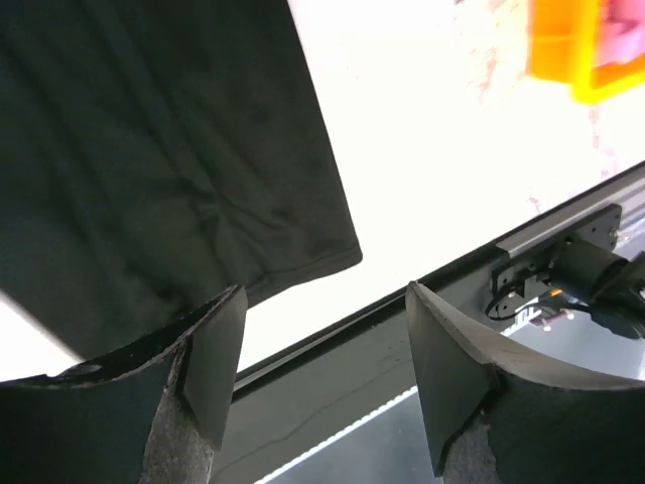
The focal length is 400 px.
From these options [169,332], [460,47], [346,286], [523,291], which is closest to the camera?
[169,332]

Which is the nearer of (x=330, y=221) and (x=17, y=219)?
(x=17, y=219)

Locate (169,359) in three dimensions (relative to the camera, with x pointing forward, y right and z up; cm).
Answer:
(8.0, -3.2, -2.4)

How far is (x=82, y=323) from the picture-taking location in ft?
0.880

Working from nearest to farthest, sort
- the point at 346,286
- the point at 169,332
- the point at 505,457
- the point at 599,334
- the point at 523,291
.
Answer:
the point at 505,457, the point at 169,332, the point at 346,286, the point at 523,291, the point at 599,334

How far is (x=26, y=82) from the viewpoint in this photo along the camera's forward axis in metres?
0.202

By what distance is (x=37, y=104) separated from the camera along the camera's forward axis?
0.680ft

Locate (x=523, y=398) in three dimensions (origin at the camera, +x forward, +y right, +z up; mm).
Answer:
(60, 30, -24)

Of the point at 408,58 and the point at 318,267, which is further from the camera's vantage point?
the point at 318,267

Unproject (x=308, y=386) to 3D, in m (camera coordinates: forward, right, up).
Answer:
(0.384, -0.019, -0.139)

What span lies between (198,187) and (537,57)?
296 millimetres

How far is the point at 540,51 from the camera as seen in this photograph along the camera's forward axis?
32.3 centimetres

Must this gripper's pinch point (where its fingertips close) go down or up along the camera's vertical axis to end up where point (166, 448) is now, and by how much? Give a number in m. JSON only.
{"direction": "down", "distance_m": 0.022}

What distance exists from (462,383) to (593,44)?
30.1 centimetres

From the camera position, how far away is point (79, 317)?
266 millimetres

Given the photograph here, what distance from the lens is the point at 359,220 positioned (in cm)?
33.4

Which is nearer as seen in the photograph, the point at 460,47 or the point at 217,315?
the point at 217,315

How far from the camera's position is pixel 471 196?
1.233 ft

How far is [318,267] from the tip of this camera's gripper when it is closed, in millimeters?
181

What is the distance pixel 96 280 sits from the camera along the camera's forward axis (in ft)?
0.853

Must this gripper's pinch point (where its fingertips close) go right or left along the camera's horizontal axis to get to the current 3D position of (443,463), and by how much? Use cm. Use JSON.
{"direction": "right", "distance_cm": 3.2}

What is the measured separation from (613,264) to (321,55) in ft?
1.185

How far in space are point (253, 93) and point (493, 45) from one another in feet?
0.669

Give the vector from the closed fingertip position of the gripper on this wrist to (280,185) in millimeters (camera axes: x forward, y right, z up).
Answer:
(138, -33, 61)

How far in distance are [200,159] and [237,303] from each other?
0.150m

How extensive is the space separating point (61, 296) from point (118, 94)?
136mm

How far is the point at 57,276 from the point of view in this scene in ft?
0.819
